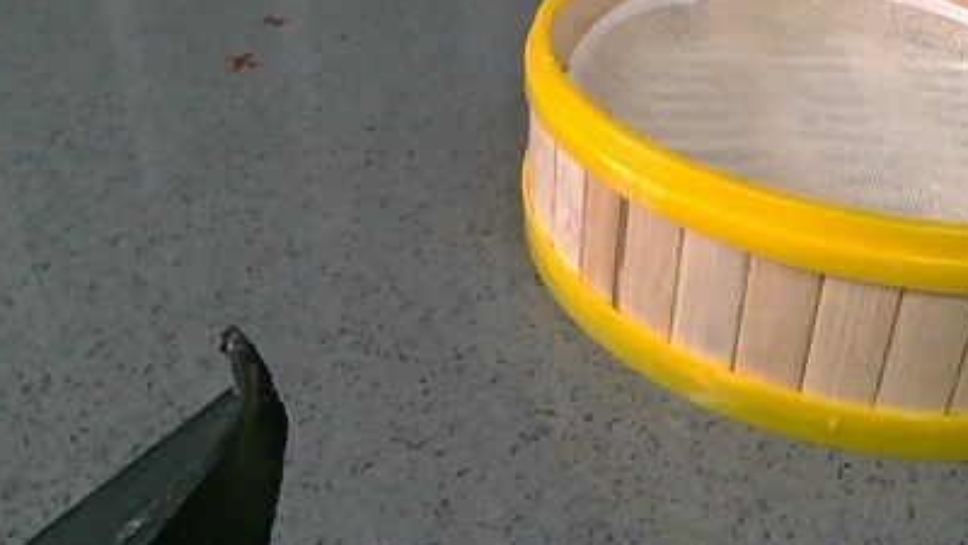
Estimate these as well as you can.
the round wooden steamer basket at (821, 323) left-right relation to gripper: right
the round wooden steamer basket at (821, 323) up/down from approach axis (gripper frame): down 67mm
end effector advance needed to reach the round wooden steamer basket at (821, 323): 102mm
